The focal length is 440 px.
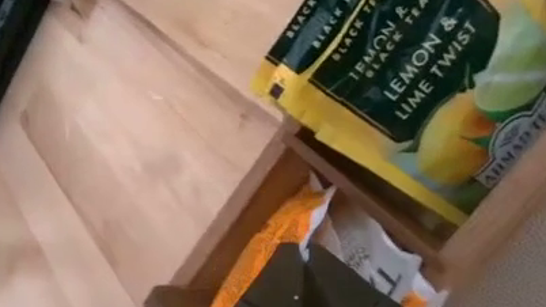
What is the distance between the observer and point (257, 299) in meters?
0.072

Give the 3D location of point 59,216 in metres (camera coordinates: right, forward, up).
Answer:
(-0.159, 0.317, -0.047)

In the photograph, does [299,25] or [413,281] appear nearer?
[413,281]

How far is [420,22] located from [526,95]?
0.038 meters

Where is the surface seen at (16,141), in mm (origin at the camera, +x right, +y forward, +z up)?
(-222, 373, 10)

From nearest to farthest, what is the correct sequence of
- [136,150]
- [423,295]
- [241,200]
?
1. [423,295]
2. [241,200]
3. [136,150]

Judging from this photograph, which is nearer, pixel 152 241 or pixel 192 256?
pixel 192 256

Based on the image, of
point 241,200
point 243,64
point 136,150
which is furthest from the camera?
point 136,150

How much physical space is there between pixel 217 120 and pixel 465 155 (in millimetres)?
147

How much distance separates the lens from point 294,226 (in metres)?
0.150

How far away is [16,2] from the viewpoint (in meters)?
0.375

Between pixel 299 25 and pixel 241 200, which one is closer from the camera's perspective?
pixel 299 25

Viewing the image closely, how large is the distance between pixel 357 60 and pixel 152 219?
174 mm

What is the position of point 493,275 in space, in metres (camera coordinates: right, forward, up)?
(0.079, 0.158, -0.044)

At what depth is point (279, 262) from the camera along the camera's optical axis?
0.296 feet

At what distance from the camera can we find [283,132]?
16.4cm

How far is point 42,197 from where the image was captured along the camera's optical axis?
0.335 m

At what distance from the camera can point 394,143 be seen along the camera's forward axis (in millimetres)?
135

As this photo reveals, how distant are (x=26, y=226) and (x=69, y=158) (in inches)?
2.82

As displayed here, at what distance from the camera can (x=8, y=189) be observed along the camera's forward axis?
0.366m

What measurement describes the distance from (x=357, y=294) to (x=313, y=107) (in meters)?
0.077

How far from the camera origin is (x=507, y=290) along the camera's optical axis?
0.509 feet
